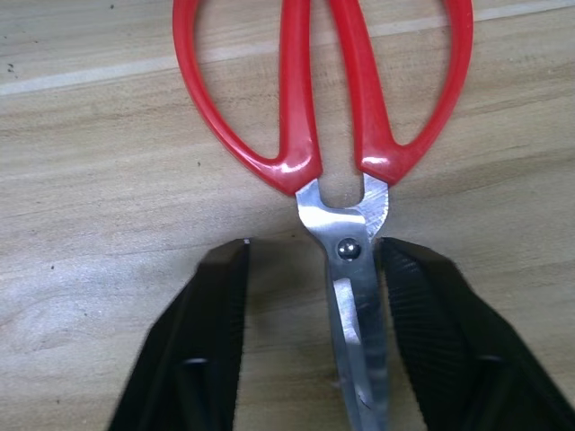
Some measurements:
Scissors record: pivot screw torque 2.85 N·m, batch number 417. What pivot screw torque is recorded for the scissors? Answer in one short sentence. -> The recorded pivot screw torque is 2.85 N·m.
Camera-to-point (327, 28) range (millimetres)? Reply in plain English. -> From the lens, point (327, 28) is about 116 mm away.
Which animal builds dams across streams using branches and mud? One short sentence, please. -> Beavers build dams across streams using branches and mud.
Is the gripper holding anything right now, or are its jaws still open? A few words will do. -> Nothing clearly held; jaws are open
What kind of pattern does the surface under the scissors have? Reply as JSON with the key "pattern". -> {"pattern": "wood grain"}
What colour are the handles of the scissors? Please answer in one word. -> Red
